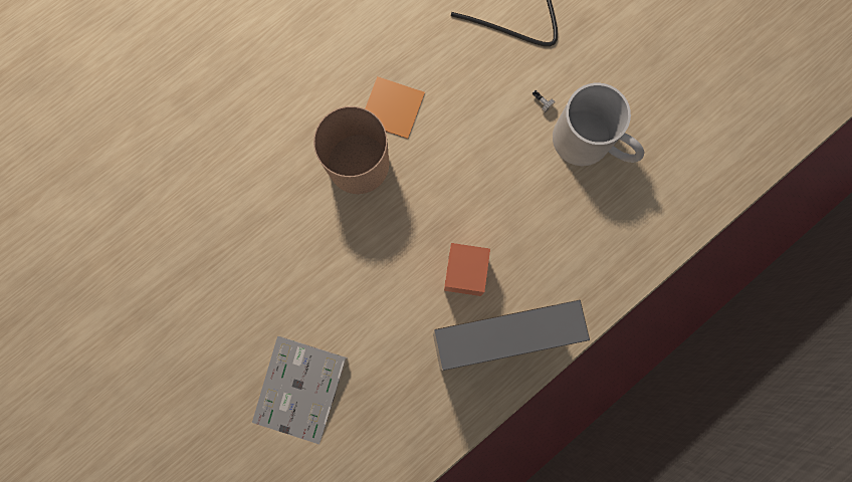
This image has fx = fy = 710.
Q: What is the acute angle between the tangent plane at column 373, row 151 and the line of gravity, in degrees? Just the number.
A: 90
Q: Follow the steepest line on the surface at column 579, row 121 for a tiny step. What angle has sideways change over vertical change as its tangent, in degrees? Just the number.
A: 90
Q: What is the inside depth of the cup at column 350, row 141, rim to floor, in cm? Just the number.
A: 9.6
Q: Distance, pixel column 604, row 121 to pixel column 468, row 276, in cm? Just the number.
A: 27.7
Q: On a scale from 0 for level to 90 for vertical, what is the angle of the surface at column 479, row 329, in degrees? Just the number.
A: 0
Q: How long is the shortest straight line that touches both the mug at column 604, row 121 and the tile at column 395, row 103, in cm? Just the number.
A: 17.3
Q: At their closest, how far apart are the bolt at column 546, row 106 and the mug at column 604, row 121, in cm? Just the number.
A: 1.8
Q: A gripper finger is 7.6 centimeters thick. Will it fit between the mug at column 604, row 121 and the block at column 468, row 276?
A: Yep
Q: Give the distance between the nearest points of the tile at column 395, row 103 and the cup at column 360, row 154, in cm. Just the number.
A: 1.3
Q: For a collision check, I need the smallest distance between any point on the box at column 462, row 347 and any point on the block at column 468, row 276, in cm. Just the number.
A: 3.5
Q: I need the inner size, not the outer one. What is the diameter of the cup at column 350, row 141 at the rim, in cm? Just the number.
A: 8.2
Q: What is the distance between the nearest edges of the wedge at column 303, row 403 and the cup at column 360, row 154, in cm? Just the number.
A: 19.7
